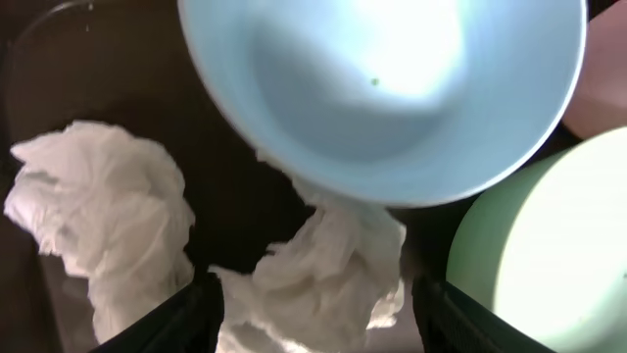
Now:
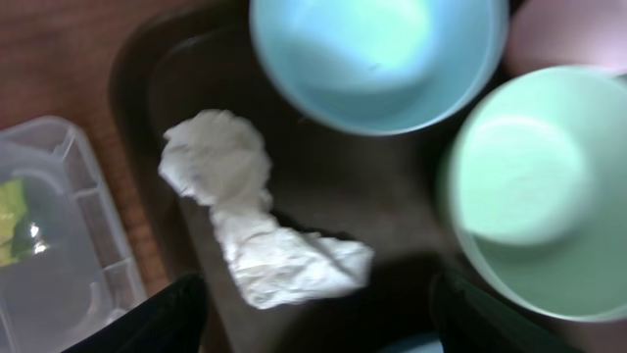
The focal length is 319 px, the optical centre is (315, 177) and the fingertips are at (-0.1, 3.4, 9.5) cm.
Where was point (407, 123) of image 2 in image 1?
[413, 183]
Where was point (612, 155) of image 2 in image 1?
out of view
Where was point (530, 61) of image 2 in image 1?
[606, 106]
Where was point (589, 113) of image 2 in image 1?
out of view
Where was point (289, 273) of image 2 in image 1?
out of view
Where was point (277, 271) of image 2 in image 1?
out of view
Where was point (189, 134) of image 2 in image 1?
[54, 160]
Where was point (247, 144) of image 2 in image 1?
[154, 184]
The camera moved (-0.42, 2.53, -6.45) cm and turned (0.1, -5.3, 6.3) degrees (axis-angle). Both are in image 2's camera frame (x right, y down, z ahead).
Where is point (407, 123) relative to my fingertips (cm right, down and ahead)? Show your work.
Same point in image 1: (413, 183)
Lens distortion: small
Without the rotation = (413, 183) rotated by (-0.1, 5.3, -6.3) degrees = (446, 171)
Parallax in y = 171 - 123 = 48 px
Pixels from centre = 171 - 177 = -6 px
Depth = (focal length * move down - pixels from centre * move ahead) / parallax = (319 * 2.53 - (-6) * (-6.45)) / 48 = (807.07 - 38.7) / 48 = 768.37 / 48 = 16.0 cm
Right of the camera = (x - centre x) * depth / focal length = (407 - 315) * 16.0 / 319 = 4.6 cm
Down from the camera = (y - centre y) * depth / focal length = (123 - 177) * 16.0 / 319 = -2.7 cm
Offset = (right, down, depth) - fingertips = (4.6, -2.7, 16.0) - (-0.1, 3.4, 9.5) = (4.7, -6.1, 6.5) cm
Between the fingers? no
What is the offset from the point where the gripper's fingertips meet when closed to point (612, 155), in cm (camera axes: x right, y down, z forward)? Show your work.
Same point in image 1: out of view, so can't triangulate
Depth ≈ 17.5 cm
Right of the camera ≈ 16.5 cm
Down from the camera ≈ -1.2 cm
Offset = (right, down, depth) - fingertips = (16.5, -1.2, 17.5) - (-0.1, 3.4, 9.5) = (16.6, -4.6, 8.0) cm
Between the fingers? no
